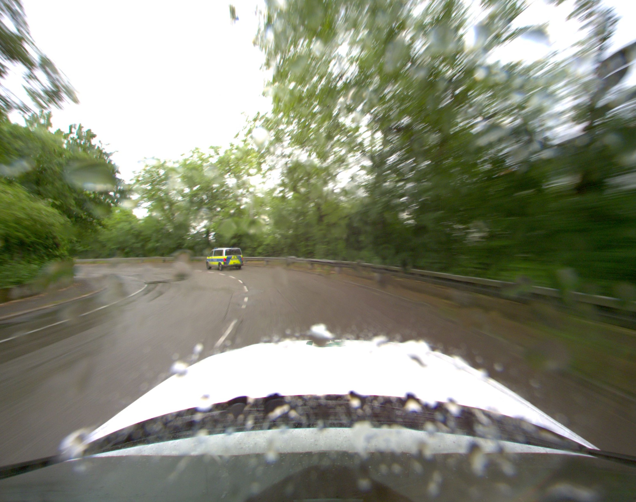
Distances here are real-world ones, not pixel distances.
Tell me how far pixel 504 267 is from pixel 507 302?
1815 millimetres

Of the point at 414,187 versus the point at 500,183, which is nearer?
the point at 500,183

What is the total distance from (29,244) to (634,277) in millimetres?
21134

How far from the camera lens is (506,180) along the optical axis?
21.4 feet

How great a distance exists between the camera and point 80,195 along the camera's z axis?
16.4 metres

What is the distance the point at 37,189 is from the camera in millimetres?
12609

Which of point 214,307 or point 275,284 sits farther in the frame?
point 275,284

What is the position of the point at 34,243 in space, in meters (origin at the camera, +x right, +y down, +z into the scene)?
(-14.24, -0.31, 11.77)

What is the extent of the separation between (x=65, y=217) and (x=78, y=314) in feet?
25.6

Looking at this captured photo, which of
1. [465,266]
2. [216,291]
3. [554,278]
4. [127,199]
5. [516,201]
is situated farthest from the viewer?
[127,199]

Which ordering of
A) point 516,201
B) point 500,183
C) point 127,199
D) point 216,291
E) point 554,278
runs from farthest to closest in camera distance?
point 127,199 → point 216,291 → point 516,201 → point 500,183 → point 554,278

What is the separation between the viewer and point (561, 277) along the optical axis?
16.4ft

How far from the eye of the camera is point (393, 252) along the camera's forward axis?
479 inches

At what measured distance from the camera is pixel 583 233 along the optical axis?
5186 mm

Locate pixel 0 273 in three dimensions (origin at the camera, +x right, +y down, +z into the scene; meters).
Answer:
(-11.83, 0.87, 8.75)

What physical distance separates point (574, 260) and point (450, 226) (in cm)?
329

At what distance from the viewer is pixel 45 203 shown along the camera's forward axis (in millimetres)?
11956

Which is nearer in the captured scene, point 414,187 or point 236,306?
point 236,306

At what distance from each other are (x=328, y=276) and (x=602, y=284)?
934 centimetres

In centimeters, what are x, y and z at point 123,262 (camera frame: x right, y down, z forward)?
(-2962, 193, 3545)

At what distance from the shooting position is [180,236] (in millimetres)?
35319

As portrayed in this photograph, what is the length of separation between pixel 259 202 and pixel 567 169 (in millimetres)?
35850

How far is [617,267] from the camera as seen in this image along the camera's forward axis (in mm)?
4142
